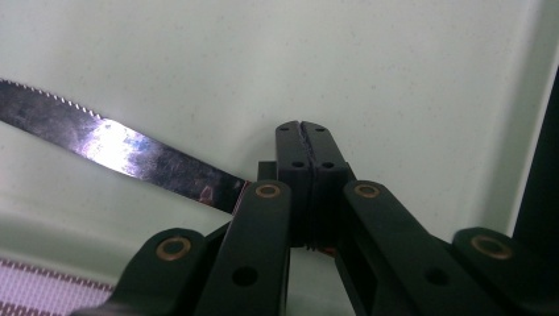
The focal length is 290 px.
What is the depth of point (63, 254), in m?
0.098
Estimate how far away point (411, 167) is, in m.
0.121
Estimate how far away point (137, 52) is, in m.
0.104
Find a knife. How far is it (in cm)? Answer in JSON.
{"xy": [120, 148], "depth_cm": 10.2}
